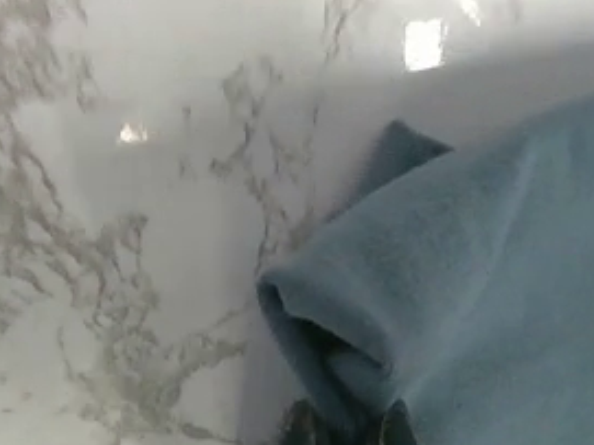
The distance from the camera to the surface at (145, 108) is 15.8 cm.
Along the camera's viewing axis, the surface at (86, 145) is 15.5 cm out.
As far as I can tell, the surface at (259, 428) is 18.4 cm from the camera.
From the surface at (500, 237) to the surface at (145, 108) it is 7.5 cm.
The distance between the lens and the surface at (500, 237) is 17.5 cm.
